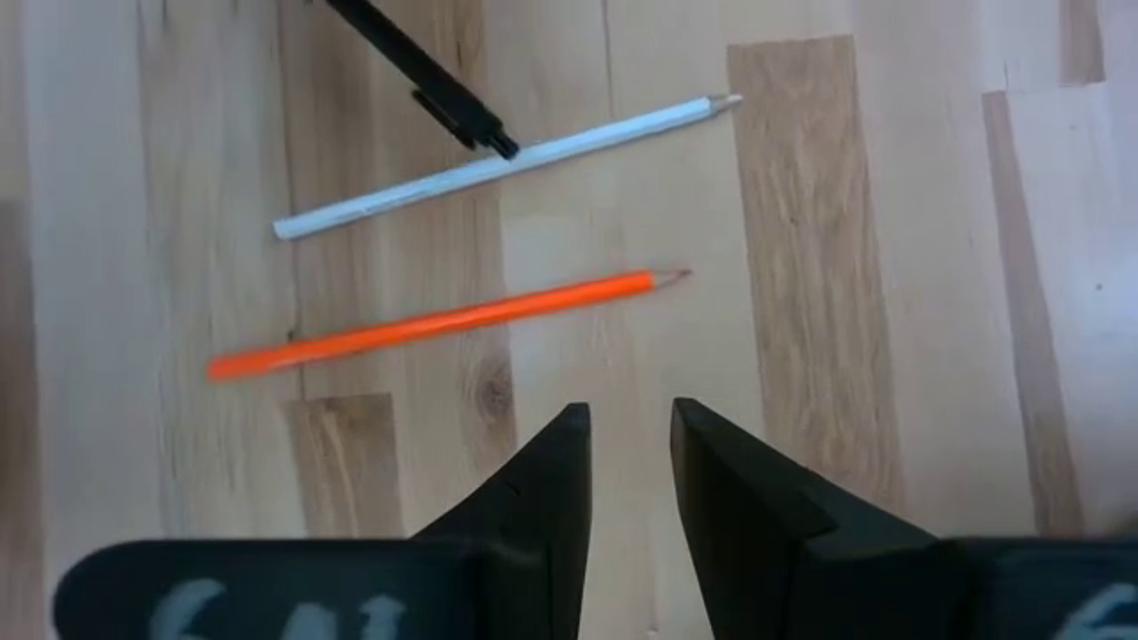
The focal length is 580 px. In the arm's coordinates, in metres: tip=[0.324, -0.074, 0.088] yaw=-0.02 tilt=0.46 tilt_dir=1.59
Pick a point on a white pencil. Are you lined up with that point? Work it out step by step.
White pencil: at (507, 166)
Where the gripper would land: (609, 408)
Offset right in the picture ~ -0.037 m
Offset up in the picture ~ 0.087 m
Picture right, in the arm's axes = (cos(yaw), sin(yaw)) = (cos(-0.02), sin(-0.02)) = (1.000, -0.020)
Picture up, in the arm's axes = (-sin(yaw), cos(yaw)) = (0.020, 1.000)
Move = offset right * picture right + offset up * picture up = -0.037 * (1.000, -0.020) + 0.087 * (0.020, 1.000) = (-0.035, 0.088) m
Goal = tip + move = (0.324, -0.074) + (-0.035, 0.088) = (0.289, 0.014) m
Distance to move = sqrt((-0.035)**2 + 0.088**2) = 0.095 m
Lined up (within 0.02 m)? 0.095 >= 0.02, so no
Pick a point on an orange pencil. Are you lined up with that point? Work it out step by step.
Orange pencil: at (447, 319)
Where the gripper would land: (609, 408)
Offset right in the picture ~ -0.058 m
Offset up in the picture ~ 0.031 m
Picture right, in the arm's axes = (cos(yaw), sin(yaw)) = (cos(-0.02), sin(-0.02)) = (1.000, -0.020)
Picture up, in the arm's axes = (-sin(yaw), cos(yaw)) = (0.020, 1.000)
Move = offset right * picture right + offset up * picture up = -0.058 * (1.000, -0.020) + 0.031 * (0.020, 1.000) = (-0.057, 0.032) m
Goal = tip + move = (0.324, -0.074) + (-0.057, 0.032) = (0.267, -0.042) m
Distance to move = sqrt((-0.057)**2 + 0.032**2) = 0.065 m
Lined up (within 0.02 m)? 0.065 >= 0.02, so no
